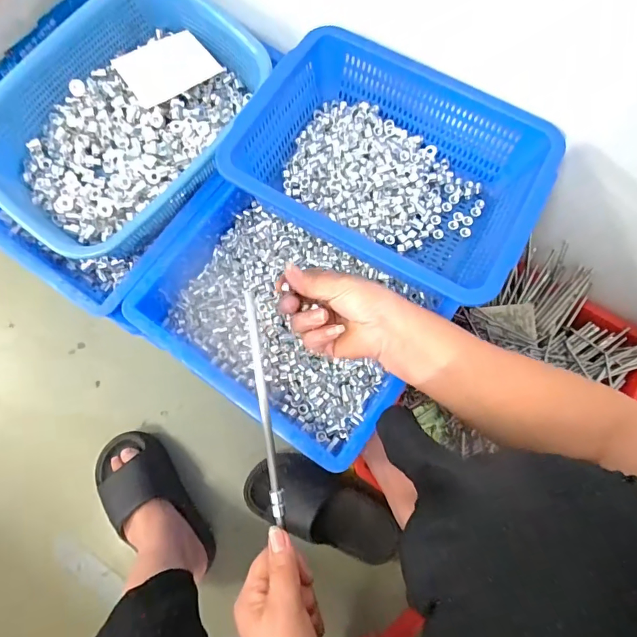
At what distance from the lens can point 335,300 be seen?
15.39 inches

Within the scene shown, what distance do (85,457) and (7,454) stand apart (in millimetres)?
128

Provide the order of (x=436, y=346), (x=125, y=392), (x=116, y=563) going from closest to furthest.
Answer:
(x=436, y=346)
(x=116, y=563)
(x=125, y=392)

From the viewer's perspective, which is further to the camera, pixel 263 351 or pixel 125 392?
pixel 125 392

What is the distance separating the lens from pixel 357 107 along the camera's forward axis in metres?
0.523

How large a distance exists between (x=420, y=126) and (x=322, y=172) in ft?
0.436

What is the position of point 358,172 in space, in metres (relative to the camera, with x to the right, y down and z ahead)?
(0.047, -0.169, 0.497)

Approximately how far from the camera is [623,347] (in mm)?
642

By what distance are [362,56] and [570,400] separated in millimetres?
422

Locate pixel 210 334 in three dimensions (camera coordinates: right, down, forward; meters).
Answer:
(-0.135, 0.020, 0.533)

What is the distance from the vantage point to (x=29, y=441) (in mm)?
746

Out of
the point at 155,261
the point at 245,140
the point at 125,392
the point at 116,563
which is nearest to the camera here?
the point at 245,140

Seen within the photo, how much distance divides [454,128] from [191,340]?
402 mm

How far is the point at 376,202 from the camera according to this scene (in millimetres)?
502

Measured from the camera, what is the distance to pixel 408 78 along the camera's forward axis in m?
0.483

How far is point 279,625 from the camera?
0.306 m

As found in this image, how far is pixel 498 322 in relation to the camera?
644 mm

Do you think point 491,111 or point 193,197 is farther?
point 193,197

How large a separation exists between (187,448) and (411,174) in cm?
57.7

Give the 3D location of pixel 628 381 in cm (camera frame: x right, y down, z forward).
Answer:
(46.3, 9.4, 64.0)

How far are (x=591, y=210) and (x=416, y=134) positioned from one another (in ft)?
0.773

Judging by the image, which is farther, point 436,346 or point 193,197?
point 193,197

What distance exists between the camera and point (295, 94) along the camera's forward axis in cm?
49.4
